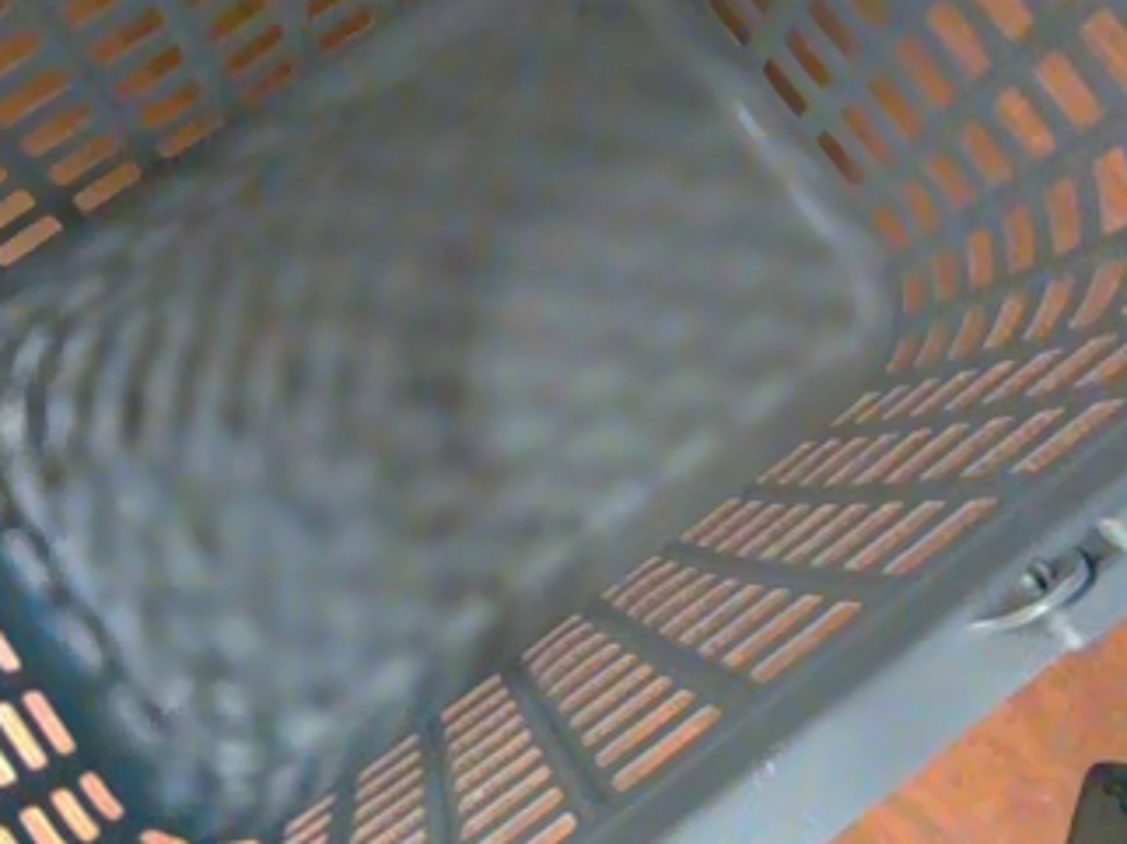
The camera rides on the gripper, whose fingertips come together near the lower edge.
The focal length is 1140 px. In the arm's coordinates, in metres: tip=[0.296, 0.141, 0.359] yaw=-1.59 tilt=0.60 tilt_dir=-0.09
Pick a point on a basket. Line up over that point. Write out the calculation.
Basket: at (442, 400)
Where the gripper would land: (468, 650)
Offset right in the picture ≈ -0.013 m
Offset up in the picture ≈ 0.097 m
Picture right, in the arm's axes = (cos(yaw), sin(yaw)) = (cos(-1.59), sin(-1.59)) = (-0.019, -1.000)
Picture up, in the arm's axes = (-sin(yaw), cos(yaw)) = (1.000, -0.019)
Move = offset right × picture right + offset up × picture up = -0.013 × (-0.019, -1.000) + 0.097 × (1.000, -0.019) = (0.097, 0.011) m
New position = tip + move = (0.296, 0.141) + (0.097, 0.011) = (0.393, 0.152) m
Distance to move = √(0.097² + 0.011²) = 0.098 m
Lined up to begin with (within 0.02 m)? 0.098 ≥ 0.02, so no
